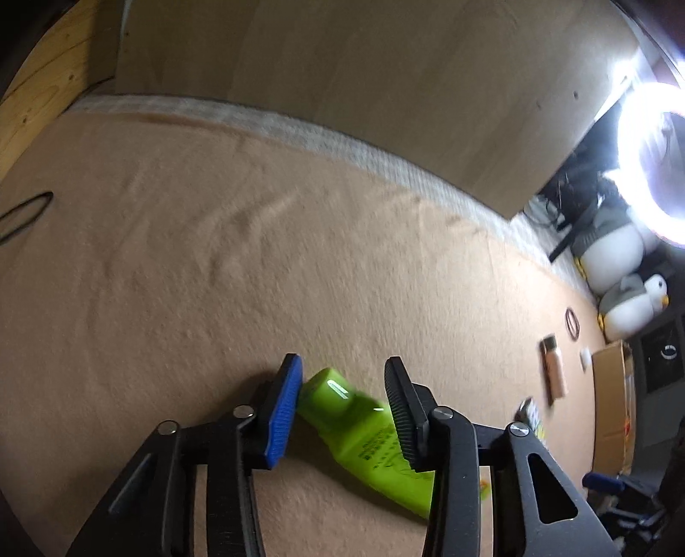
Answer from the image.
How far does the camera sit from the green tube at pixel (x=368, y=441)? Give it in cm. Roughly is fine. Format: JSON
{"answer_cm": 10}
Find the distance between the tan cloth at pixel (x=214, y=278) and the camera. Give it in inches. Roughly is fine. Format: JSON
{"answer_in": 5}
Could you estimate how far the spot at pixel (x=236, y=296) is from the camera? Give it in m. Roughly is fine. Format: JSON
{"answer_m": 0.13}
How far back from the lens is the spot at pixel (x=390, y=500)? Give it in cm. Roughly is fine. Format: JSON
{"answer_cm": 11}
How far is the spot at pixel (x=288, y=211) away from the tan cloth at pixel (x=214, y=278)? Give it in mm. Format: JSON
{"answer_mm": 64}
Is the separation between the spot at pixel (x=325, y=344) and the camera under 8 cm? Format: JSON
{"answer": false}
